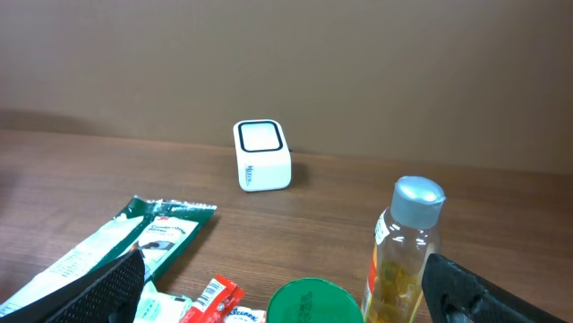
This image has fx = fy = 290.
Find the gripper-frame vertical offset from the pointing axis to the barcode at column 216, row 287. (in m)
Move the gripper 0.142m down.

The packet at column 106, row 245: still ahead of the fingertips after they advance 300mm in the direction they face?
No.

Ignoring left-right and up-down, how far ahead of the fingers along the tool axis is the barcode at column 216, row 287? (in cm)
Around 11.9cm forward.

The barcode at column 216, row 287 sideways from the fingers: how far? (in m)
Just about 0.062m to the left.

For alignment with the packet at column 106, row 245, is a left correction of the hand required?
Yes.

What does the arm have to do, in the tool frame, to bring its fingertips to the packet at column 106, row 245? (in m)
Shift 0.219m to the left, 0.169m down and 0.205m forward.

